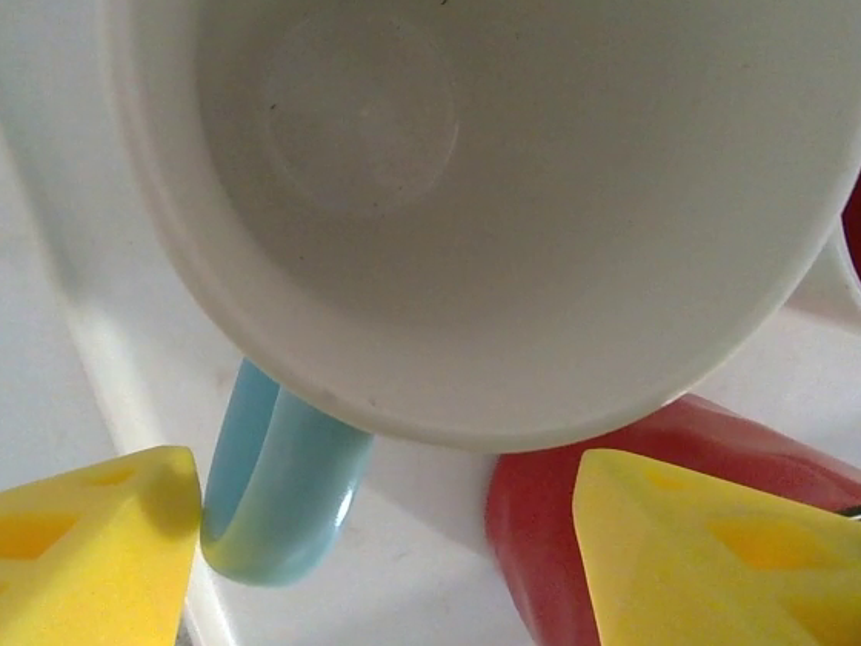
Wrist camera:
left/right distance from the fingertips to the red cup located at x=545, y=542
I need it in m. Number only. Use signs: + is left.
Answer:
-0.039
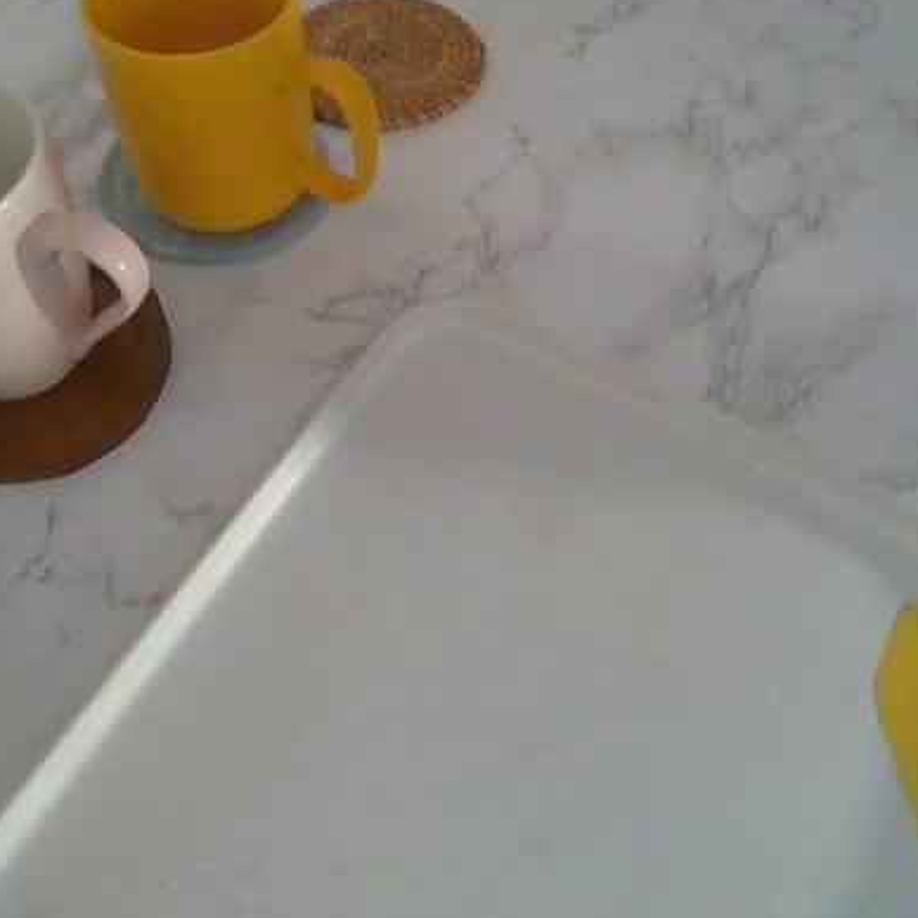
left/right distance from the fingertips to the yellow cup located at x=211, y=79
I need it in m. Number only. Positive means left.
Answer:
0.073
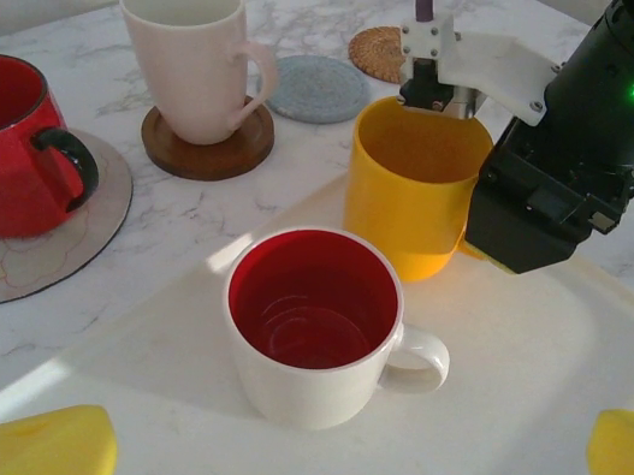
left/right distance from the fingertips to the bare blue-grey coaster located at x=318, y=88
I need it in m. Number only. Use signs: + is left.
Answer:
0.035
